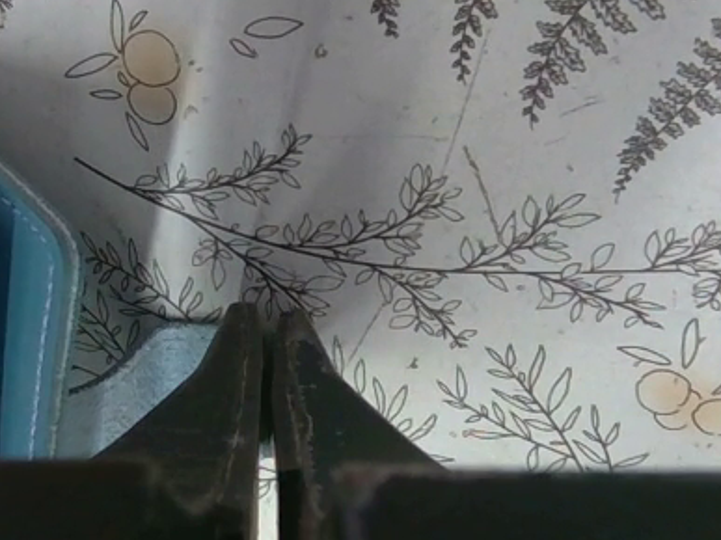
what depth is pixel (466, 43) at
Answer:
0.123 meters
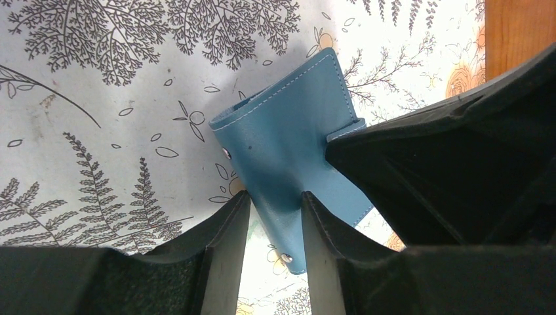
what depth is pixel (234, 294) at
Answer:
0.104 meters
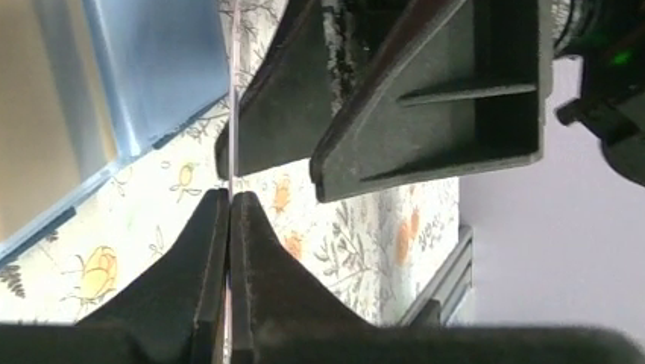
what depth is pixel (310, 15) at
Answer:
0.221 meters
